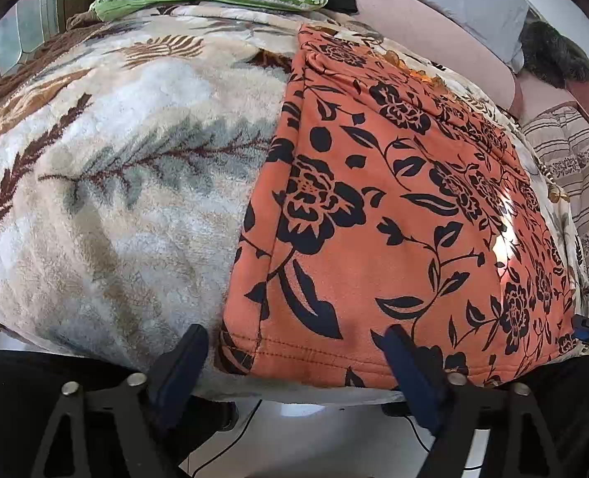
**Question:** How much is the distance from the point at (264, 145) to the point at (345, 197), in cm? Roughly is fine. Digits only.
**Answer:** 7

**Question:** I want to know how far the point at (464, 142) is from the camera. Give it in cm. Roughly is fine. Digits only.
**Answer:** 27

**Question:** camera to the point at (492, 241) distance pls
Give it in cm. Roughly is fine. Digits only.
**Answer:** 19

**Question:** Roughly how far is the point at (464, 142) from the point at (225, 393) in the actual scene, in cm? Roughly is fine. Digits only.
**Answer:** 38

